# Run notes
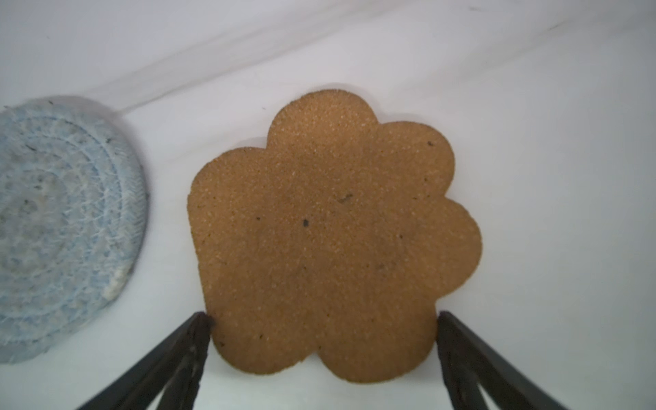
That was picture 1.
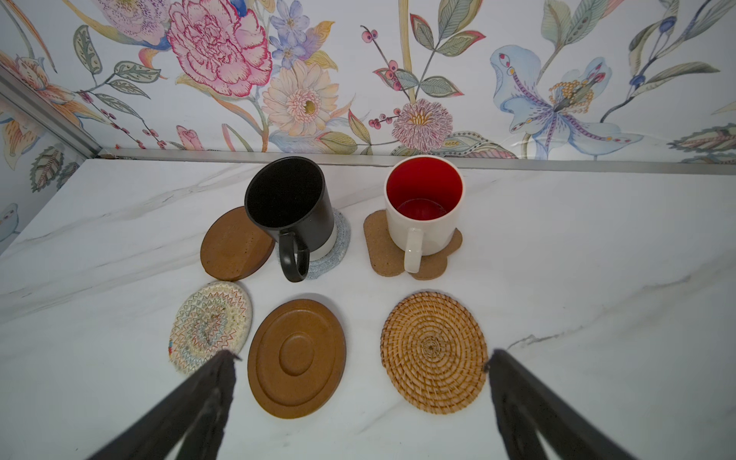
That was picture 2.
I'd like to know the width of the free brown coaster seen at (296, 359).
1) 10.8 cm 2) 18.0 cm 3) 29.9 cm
1
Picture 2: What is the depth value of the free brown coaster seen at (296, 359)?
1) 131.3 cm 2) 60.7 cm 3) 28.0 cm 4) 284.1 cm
3
